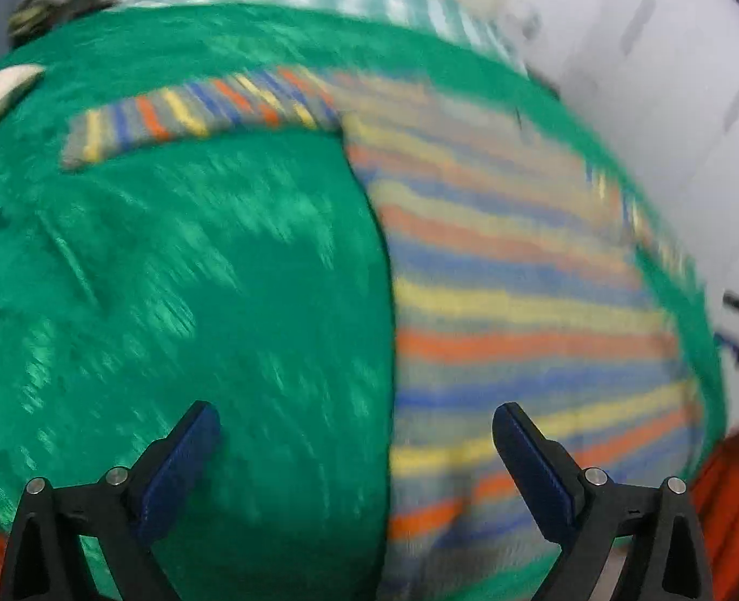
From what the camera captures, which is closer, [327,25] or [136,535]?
[136,535]

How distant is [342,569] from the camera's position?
0.099 m

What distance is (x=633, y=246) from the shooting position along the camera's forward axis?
1.110 feet

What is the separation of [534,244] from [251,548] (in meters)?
0.271

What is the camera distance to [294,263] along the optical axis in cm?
16.8

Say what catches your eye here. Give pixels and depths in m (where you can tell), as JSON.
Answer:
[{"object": "green cloth", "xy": [169, 286], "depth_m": 0.138}, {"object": "small striped shirt", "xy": [520, 286], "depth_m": 0.207}, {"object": "white wall", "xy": [683, 86]}]

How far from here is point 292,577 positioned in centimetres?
9.3

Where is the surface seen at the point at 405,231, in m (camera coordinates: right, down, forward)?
(0.021, -0.041, 0.196)

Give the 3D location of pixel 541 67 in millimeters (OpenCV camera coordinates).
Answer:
(1062, -1413, 1453)

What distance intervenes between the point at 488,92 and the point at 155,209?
0.552 metres

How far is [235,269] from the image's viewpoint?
15.5 centimetres

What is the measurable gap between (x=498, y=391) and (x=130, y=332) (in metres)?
0.181

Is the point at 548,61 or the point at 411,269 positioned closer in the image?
the point at 411,269

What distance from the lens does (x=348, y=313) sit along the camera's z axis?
16.1 cm

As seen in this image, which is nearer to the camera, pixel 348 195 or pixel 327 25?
pixel 348 195

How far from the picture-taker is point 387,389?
14.6cm

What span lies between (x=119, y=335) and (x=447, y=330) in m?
0.159

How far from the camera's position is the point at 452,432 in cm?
14.1
